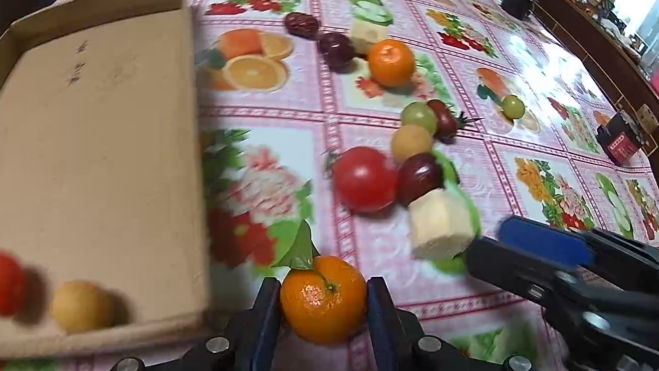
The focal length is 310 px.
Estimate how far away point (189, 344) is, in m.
0.109
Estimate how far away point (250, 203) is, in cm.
14.9
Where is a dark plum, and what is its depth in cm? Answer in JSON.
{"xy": [420, 178], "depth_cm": 14.4}
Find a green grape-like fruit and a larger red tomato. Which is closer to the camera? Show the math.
Green grape-like fruit: pixel (418, 116), depth ~ 18.1 cm
Larger red tomato: pixel (365, 178), depth ~ 13.9 cm
Depths: 13.9 < 18.1
Closer to the camera: larger red tomato
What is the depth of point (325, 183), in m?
0.164
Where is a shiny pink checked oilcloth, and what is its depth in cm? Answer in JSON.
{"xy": [377, 239], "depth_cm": 15.2}
